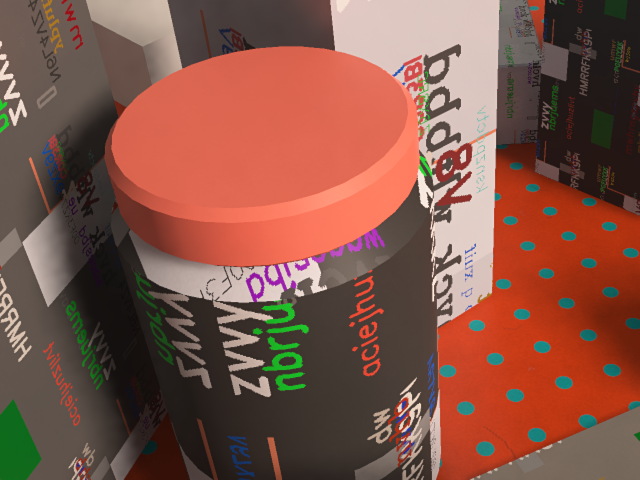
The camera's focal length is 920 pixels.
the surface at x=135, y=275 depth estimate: 198 mm
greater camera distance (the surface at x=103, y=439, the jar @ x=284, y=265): the surface at x=103, y=439
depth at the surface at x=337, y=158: 185 mm
